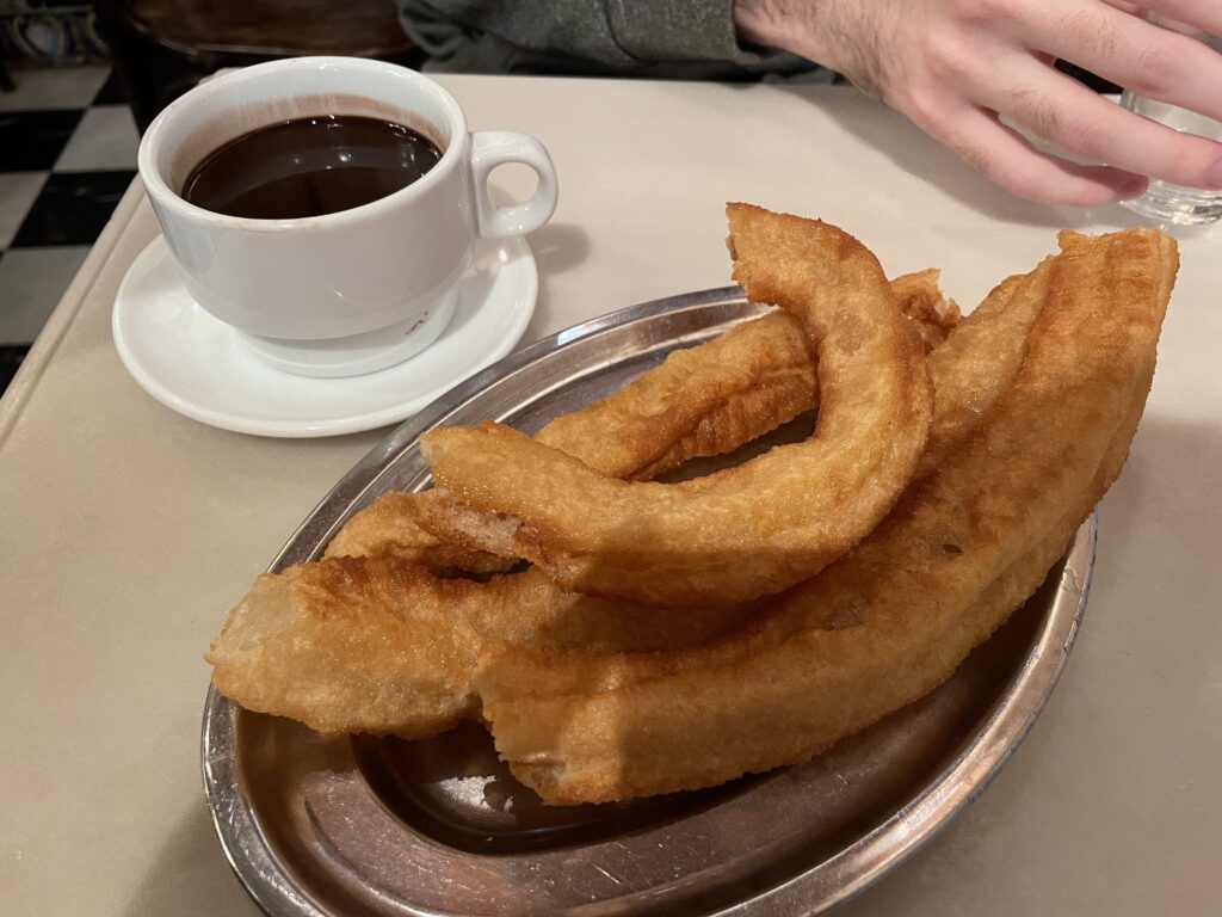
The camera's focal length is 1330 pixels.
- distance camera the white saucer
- About 0.408 metres from the camera.
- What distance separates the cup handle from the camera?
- Close to 0.414 metres.
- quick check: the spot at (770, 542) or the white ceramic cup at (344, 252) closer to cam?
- The spot at (770, 542) is closer to the camera.
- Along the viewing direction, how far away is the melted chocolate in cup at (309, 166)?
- I'd say 0.418 metres.
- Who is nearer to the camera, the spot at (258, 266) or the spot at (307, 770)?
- Should be the spot at (307, 770).
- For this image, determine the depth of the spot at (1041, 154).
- The spot at (1041, 154) sits about 0.461 metres away.
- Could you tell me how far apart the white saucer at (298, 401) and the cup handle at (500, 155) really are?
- Straight line: 0.099 metres.
